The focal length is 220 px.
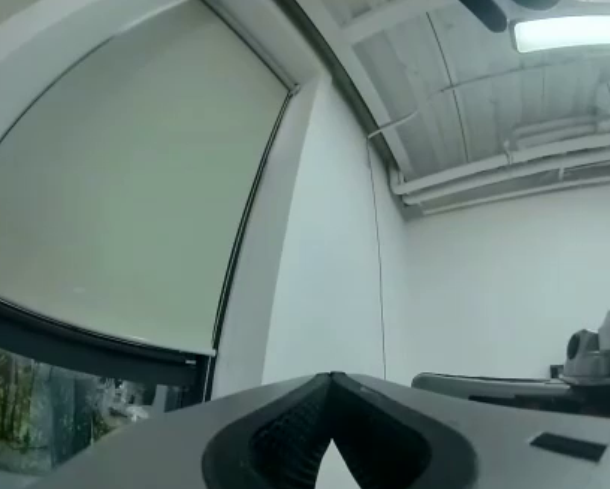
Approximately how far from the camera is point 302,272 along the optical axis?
0.664 meters

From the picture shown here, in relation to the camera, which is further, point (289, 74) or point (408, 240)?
point (408, 240)

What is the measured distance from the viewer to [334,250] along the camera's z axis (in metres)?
0.841

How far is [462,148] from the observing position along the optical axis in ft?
5.402

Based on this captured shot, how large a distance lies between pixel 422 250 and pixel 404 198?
1.626 ft

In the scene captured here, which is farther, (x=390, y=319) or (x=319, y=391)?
(x=390, y=319)

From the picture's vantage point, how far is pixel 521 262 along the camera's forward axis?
1.297 metres

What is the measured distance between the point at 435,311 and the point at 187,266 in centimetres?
172.5

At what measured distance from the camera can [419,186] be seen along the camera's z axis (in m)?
1.664

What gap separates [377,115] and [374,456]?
5.646 feet

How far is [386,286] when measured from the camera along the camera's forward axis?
1.239 metres

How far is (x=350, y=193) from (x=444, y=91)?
1164mm

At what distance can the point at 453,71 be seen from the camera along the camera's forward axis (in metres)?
1.143

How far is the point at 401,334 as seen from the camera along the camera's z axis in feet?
4.279

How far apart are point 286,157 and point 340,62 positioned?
841mm

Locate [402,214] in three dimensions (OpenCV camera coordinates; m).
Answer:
(0.925, -0.298, 2.022)

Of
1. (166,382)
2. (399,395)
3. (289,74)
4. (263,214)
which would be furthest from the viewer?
(289,74)

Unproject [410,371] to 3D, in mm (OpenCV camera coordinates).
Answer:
(741, 900, 1342)

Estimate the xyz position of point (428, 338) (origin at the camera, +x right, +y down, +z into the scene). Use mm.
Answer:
(951, 723, 1494)

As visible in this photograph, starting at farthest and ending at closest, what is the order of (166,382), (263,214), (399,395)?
(263,214), (166,382), (399,395)

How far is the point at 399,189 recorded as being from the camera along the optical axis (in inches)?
68.96

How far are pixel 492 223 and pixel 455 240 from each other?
367mm

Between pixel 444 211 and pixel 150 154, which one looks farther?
pixel 444 211
